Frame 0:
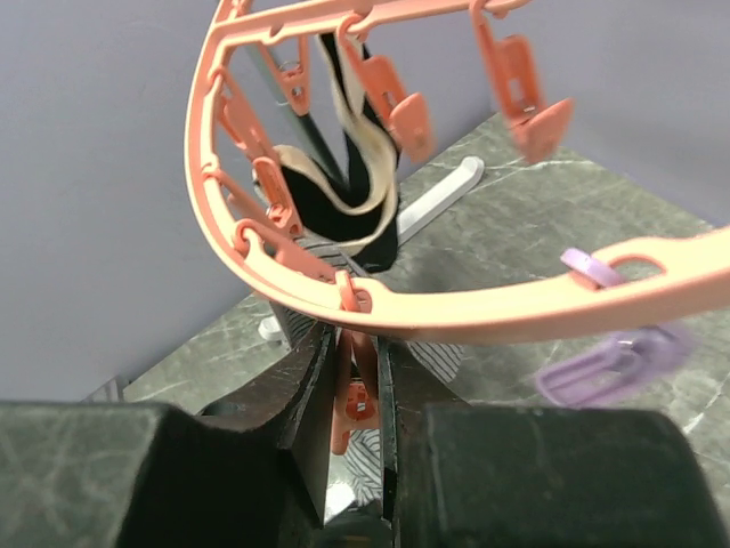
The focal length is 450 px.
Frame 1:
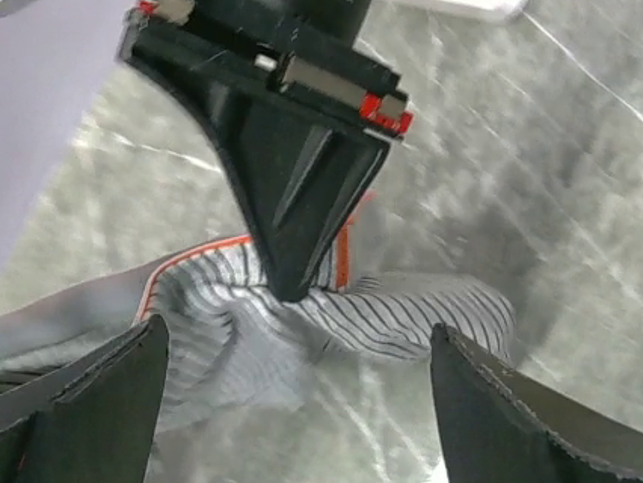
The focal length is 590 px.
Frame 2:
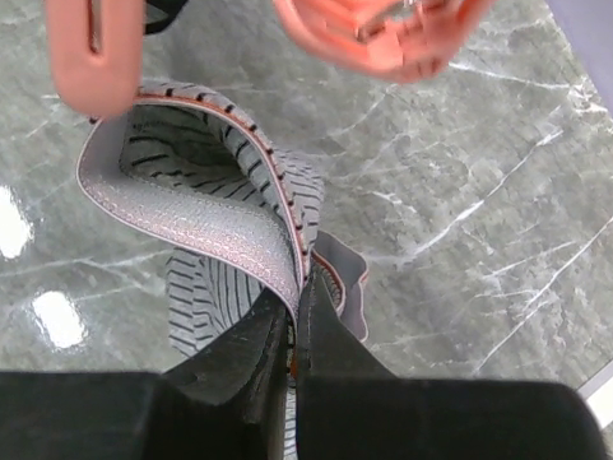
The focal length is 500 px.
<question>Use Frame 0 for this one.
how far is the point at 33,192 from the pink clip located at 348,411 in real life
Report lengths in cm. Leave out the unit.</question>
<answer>49.8</answer>
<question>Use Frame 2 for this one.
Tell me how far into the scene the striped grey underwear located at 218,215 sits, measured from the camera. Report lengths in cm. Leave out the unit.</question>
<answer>14.5</answer>
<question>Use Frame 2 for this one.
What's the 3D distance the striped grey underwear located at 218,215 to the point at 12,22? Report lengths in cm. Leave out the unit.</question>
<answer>36.2</answer>
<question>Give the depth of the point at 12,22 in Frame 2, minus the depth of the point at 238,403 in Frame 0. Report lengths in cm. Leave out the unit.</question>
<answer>31.7</answer>
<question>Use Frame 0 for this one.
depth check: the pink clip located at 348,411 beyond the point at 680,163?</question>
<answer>No</answer>
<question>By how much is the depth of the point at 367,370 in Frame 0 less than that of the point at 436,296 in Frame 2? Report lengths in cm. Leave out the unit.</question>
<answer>30.3</answer>
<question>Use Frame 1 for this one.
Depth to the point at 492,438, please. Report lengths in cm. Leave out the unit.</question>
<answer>9.5</answer>
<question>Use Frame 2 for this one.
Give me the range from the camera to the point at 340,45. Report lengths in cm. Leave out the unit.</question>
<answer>7.5</answer>
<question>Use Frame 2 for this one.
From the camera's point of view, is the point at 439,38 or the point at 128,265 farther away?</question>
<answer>point at 128,265</answer>
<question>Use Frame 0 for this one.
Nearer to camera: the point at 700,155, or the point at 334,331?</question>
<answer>point at 334,331</answer>
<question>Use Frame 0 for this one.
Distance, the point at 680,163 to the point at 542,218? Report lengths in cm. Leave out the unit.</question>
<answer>15.0</answer>
